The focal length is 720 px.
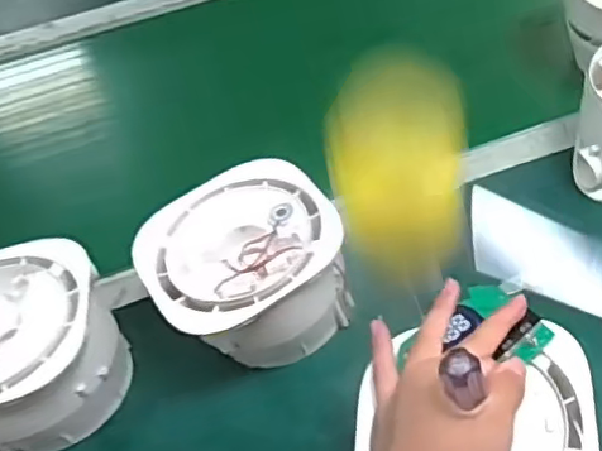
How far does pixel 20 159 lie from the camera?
143.3 centimetres

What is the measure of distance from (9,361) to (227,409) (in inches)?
5.75

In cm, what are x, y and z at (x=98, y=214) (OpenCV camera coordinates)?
(-35.4, -1.9, 152.9)

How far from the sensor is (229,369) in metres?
0.61

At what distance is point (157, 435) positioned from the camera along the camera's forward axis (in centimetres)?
58.9

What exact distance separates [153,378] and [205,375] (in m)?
0.04

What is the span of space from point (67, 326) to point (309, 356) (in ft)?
0.55

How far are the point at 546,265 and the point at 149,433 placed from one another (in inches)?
13.18

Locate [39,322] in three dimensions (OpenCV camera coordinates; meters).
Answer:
(-0.172, 0.070, 0.582)

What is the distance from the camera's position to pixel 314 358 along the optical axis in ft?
1.96

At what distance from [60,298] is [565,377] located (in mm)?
369

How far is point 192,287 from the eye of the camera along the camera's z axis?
22.02 inches

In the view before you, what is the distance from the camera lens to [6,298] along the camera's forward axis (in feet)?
2.03

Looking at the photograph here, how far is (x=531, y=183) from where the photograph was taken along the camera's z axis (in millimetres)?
633

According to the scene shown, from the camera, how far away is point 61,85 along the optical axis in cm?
157.2

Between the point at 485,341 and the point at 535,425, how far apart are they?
0.06 m

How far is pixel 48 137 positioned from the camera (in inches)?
58.28

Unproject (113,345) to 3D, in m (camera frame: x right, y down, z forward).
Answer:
(-0.132, 0.092, 0.610)
